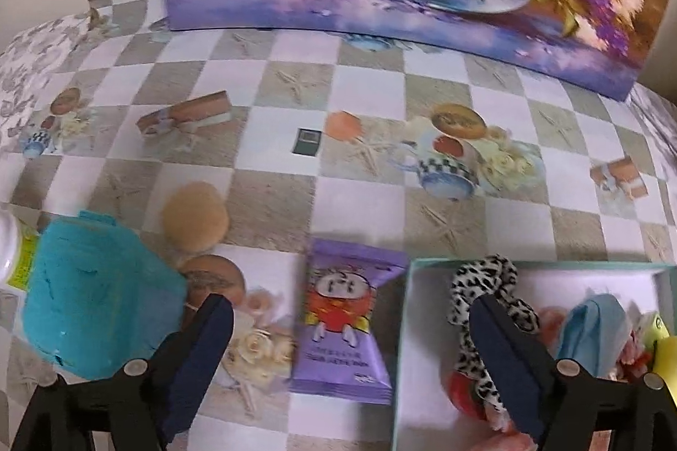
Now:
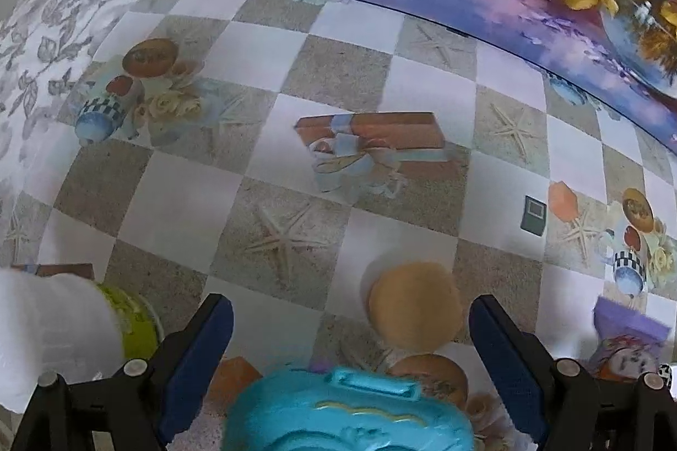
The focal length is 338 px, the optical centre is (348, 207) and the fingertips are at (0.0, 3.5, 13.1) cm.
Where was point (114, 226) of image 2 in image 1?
[40, 204]
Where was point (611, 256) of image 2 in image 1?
[414, 164]
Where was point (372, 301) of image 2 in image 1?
[164, 218]
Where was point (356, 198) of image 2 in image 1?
[166, 156]
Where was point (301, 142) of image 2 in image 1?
[139, 131]
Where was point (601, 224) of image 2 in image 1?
[396, 138]
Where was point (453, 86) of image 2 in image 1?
[247, 68]
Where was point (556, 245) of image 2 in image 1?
[333, 161]
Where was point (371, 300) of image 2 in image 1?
[164, 218]
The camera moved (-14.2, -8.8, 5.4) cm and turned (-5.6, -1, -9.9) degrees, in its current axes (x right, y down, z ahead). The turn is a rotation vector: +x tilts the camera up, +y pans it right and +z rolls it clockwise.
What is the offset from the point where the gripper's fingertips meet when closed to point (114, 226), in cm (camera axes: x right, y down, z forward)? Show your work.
Match in image 1: (40, 204)
Lens distortion: too large to triangulate
Depth by eye ≈ 17.3 cm
Right of the camera ≈ -14.5 cm
Down from the camera ≈ 1.2 cm
From the fingertips = (right, down, depth) - fingertips = (-14.5, 1.2, 17.3) - (0.0, 3.5, 13.1) = (-14.5, -2.3, 4.2) cm
Between the fingers? no
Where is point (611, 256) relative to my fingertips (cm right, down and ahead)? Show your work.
Match in image 1: (414, 164)
Lens distortion: too large to triangulate
Depth by eye ≈ 20.4 cm
Right of the camera ≈ 20.6 cm
Down from the camera ≈ 3.8 cm
From the fingertips = (right, down, depth) - fingertips = (20.6, 3.8, 20.4) - (0.0, 3.5, 13.1) = (20.6, 0.3, 7.3) cm
Between the fingers? no
